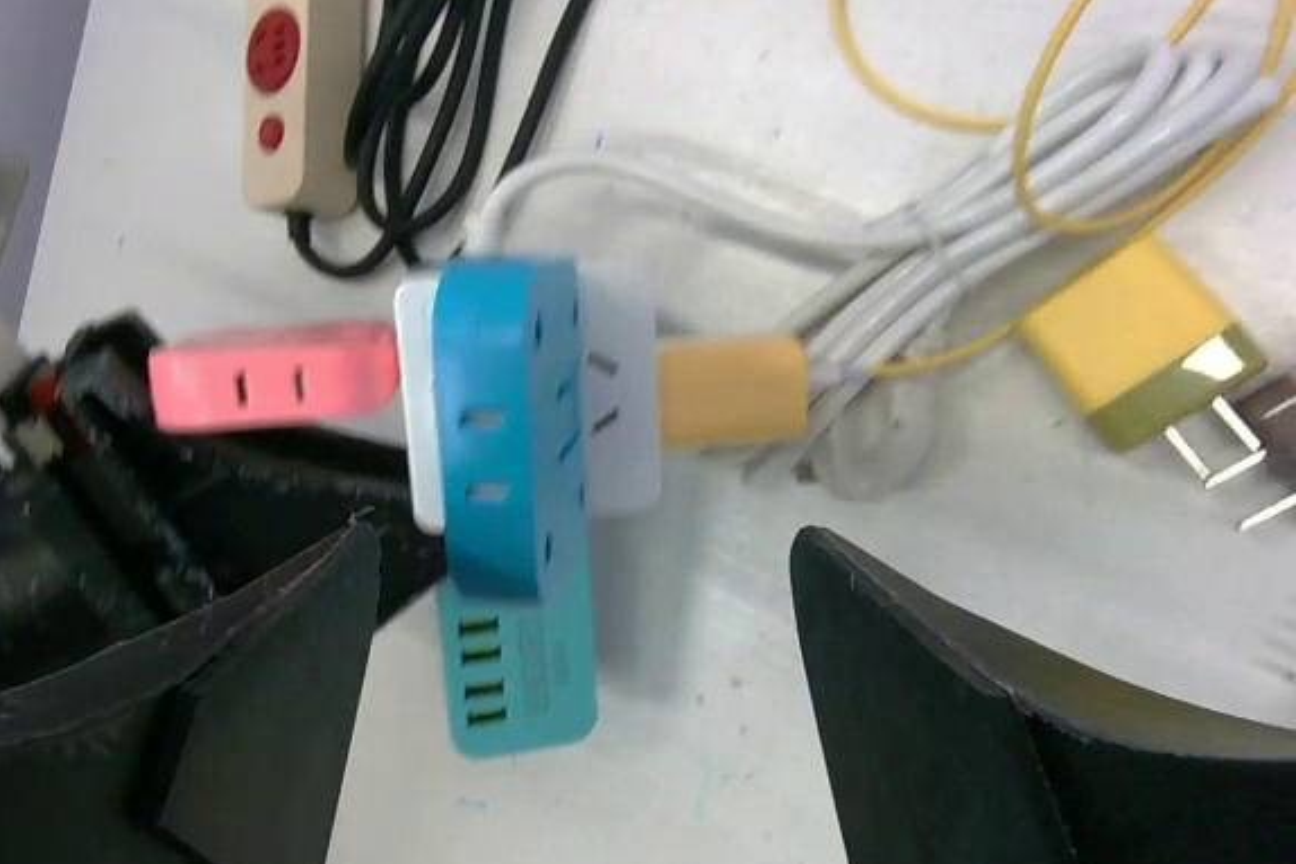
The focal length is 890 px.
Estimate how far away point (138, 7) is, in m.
0.476
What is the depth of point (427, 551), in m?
0.251
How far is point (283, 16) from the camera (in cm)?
37.1
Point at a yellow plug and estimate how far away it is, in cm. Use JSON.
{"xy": [1139, 339], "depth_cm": 22.5}
